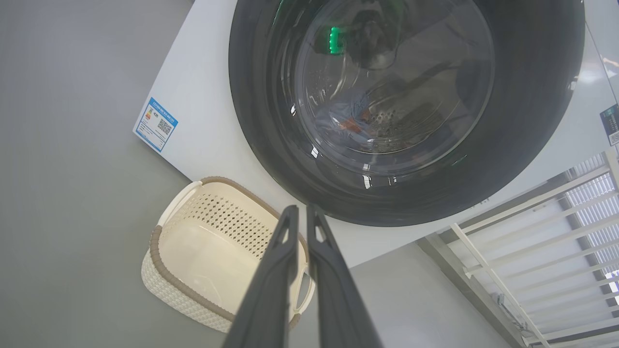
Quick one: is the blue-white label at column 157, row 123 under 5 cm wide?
no

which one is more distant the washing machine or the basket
I think the basket.

